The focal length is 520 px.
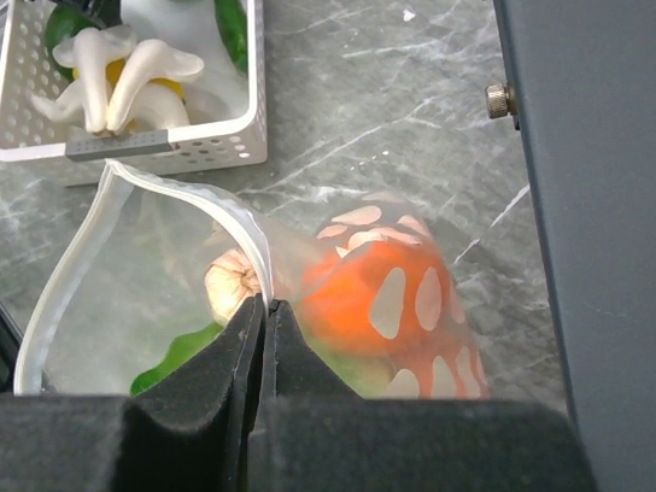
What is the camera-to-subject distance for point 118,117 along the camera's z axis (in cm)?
35.2

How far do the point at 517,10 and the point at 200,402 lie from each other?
0.131 metres

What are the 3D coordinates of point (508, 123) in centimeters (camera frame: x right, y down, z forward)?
(14.4, -9.8, 43.1)

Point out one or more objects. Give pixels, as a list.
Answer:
- zip-top bag (165, 271)
- zipper (183, 192)

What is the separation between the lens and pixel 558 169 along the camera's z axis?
0.131 metres

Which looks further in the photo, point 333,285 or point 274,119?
point 274,119

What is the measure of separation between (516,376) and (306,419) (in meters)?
0.375

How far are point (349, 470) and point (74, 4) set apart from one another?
1.442ft

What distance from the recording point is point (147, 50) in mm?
364

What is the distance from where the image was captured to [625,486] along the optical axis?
4.43 inches

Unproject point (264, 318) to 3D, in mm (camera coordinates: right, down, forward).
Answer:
(-15, 18, 126)

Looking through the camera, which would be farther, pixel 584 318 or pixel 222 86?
pixel 222 86

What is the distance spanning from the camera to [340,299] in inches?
7.03

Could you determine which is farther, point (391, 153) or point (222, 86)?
point (222, 86)

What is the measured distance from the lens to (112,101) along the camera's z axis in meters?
0.354

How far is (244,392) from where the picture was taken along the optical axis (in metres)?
0.084

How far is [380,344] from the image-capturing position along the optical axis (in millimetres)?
192
